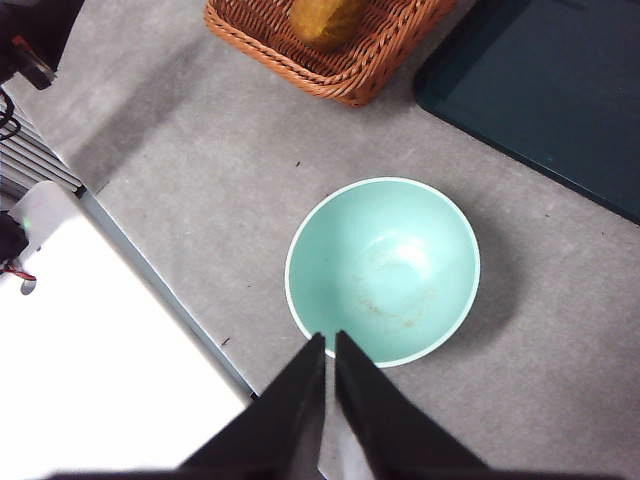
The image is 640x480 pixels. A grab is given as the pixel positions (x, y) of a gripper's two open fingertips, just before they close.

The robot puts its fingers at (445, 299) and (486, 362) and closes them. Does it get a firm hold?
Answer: No

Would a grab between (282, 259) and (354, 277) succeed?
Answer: Yes

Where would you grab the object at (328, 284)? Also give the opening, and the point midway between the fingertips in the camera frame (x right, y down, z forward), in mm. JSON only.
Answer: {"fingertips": [[388, 258], [414, 173]], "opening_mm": 66, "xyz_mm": [52, -17, 316]}

